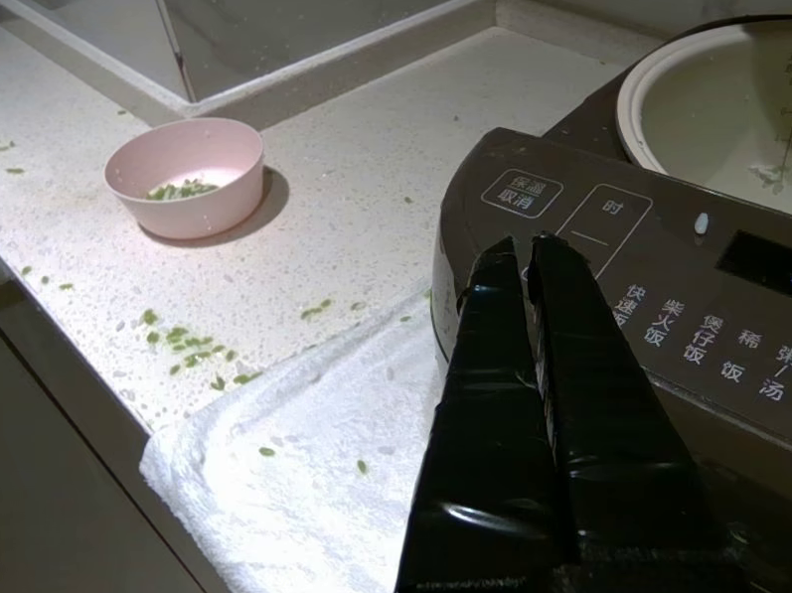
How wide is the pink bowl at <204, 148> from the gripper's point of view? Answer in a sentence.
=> The width of the pink bowl at <204, 148> is 12.2 cm.
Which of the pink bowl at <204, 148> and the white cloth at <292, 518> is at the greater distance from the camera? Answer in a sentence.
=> When the pink bowl at <204, 148> and the white cloth at <292, 518> are compared by camera distance, the farther is the pink bowl.
